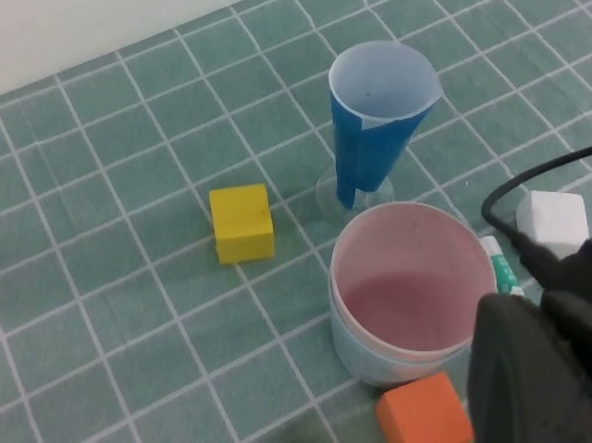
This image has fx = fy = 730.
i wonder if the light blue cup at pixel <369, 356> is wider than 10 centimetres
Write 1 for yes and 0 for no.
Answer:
0
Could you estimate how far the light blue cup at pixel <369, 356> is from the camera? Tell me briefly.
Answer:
The camera is separated from the light blue cup at pixel <369, 356> by 36.2 centimetres.
